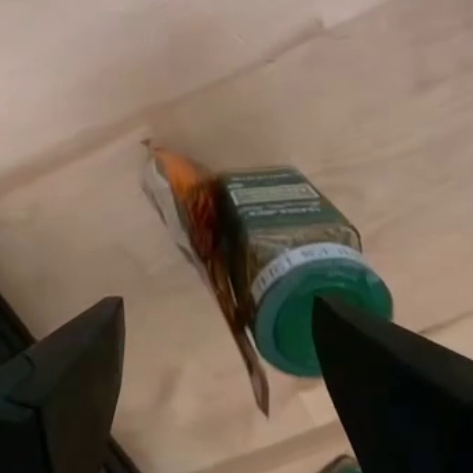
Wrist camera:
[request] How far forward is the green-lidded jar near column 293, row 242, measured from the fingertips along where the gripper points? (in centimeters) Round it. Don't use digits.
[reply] five centimetres
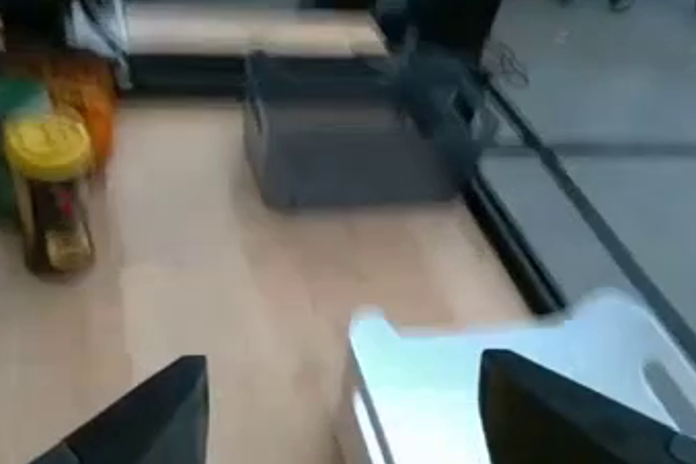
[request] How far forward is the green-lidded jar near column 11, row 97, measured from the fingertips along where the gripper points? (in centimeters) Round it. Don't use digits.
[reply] thirty-four centimetres
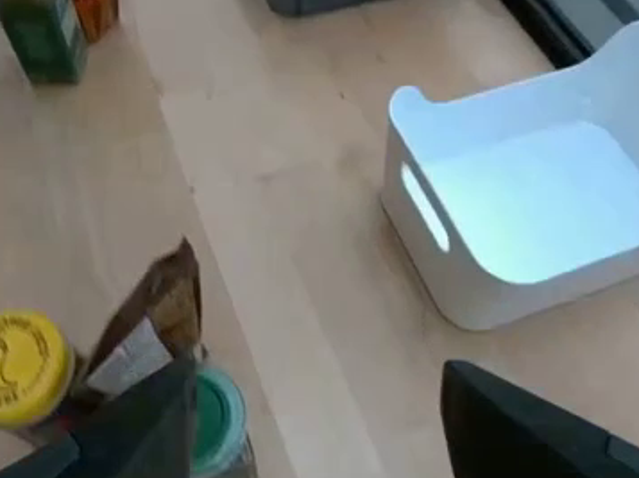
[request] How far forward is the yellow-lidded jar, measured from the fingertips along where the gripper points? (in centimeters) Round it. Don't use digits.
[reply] eleven centimetres
